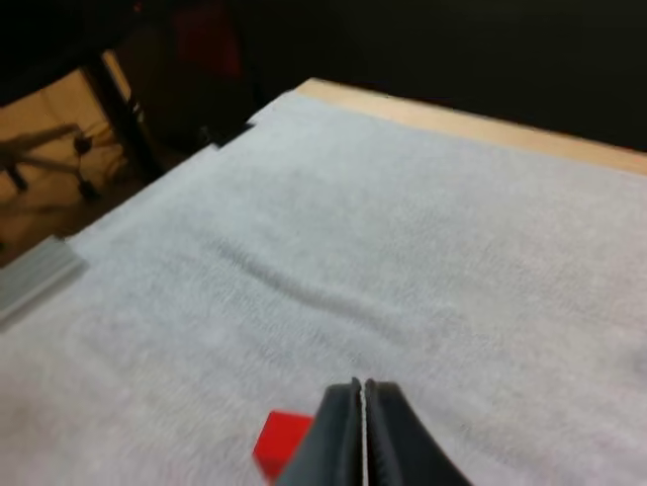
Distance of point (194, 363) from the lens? 56.3 cm.
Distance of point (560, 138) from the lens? 70.6 cm.
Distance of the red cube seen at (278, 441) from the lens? 44.1 cm.
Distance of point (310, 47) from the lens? 122.0 cm.
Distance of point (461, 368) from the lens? 50.1 cm.
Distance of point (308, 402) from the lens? 50.7 cm.
